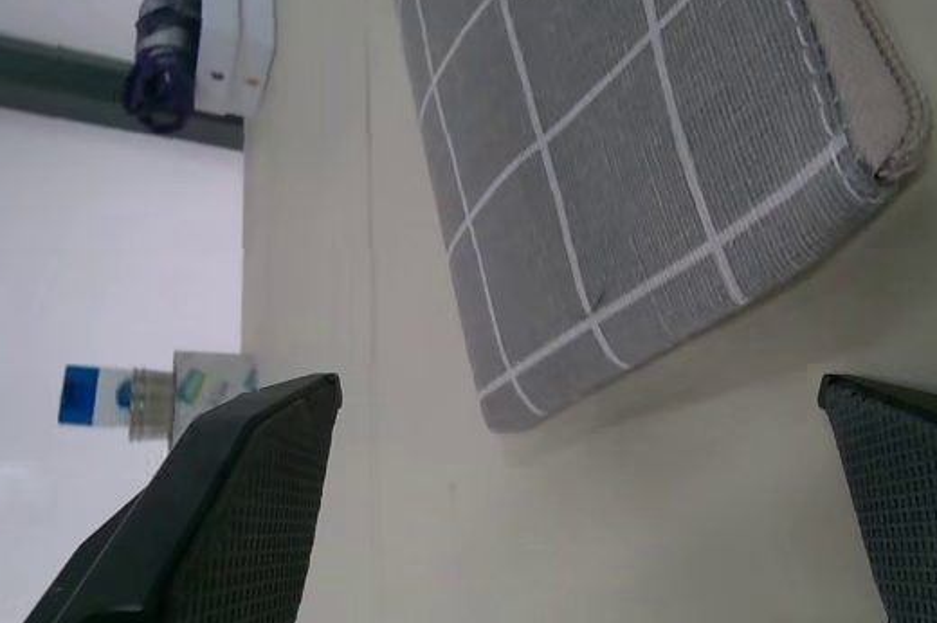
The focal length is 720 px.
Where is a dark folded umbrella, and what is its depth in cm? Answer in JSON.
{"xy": [168, 2], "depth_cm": 56.2}
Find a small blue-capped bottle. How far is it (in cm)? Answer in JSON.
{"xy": [96, 395], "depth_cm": 51.5}
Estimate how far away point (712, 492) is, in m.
0.119
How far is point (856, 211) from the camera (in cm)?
8.9
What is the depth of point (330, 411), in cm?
10.1
